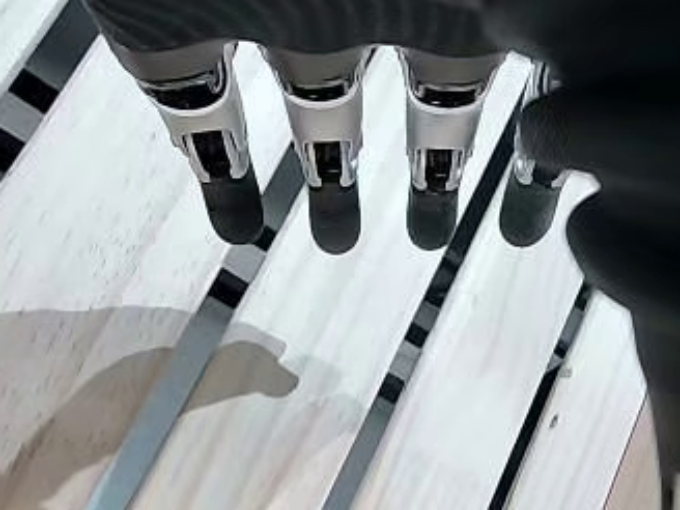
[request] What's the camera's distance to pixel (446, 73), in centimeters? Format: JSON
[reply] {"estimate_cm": 13.3}
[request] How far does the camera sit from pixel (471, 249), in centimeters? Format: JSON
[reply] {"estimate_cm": 25.3}
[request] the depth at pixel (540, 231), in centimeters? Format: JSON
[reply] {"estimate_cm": 17.0}
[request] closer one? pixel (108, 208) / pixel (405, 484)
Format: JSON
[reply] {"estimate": "pixel (108, 208)"}
